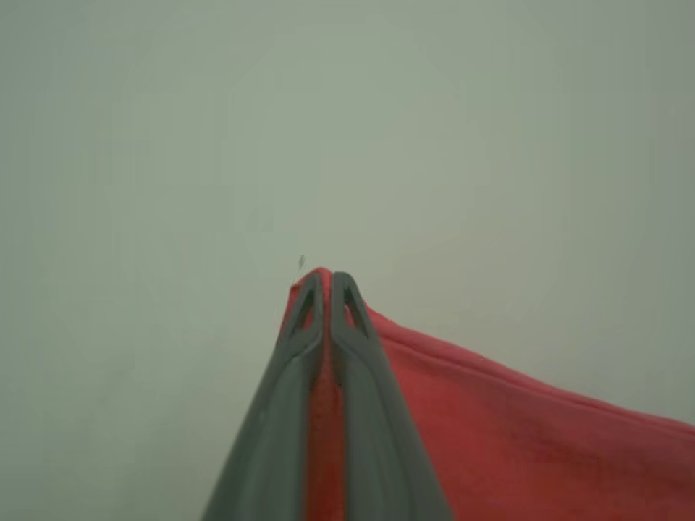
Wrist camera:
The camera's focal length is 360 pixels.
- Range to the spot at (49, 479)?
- 20.4 cm from the camera.
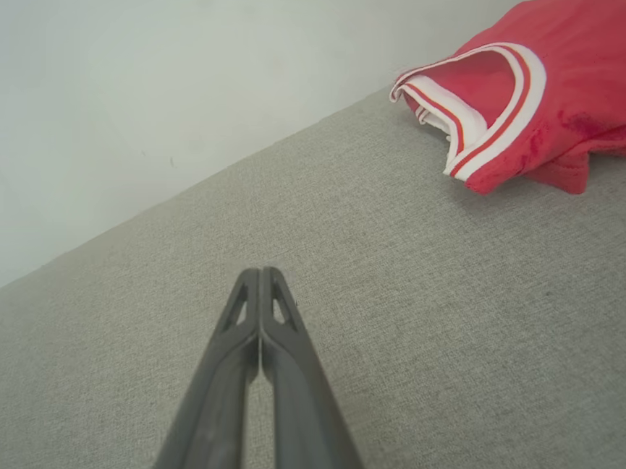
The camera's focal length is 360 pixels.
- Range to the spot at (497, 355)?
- 16.4 cm from the camera.
